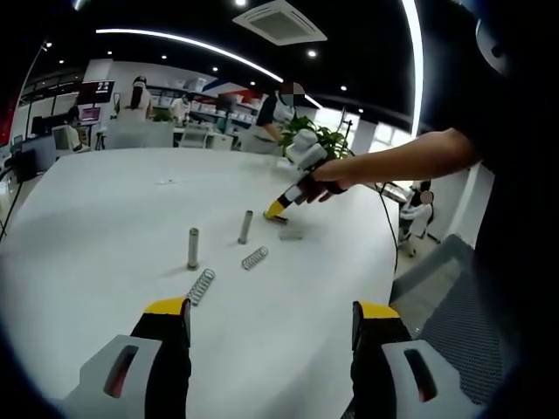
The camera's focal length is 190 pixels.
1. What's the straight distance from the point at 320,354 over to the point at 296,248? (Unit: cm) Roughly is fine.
21 cm
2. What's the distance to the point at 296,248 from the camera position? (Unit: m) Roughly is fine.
0.34 m
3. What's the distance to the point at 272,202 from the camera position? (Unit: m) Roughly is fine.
0.53 m
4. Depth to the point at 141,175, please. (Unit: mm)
437 mm
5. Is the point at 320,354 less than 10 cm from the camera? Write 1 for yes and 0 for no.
0
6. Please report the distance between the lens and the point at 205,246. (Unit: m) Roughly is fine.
0.27 m
